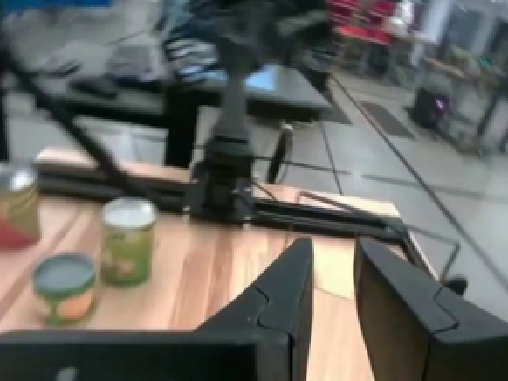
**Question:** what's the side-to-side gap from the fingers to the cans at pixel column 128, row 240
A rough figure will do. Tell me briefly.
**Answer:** Roughly 221 mm left.

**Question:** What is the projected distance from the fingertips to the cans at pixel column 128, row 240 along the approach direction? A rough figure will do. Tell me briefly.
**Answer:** Approximately 327 mm.

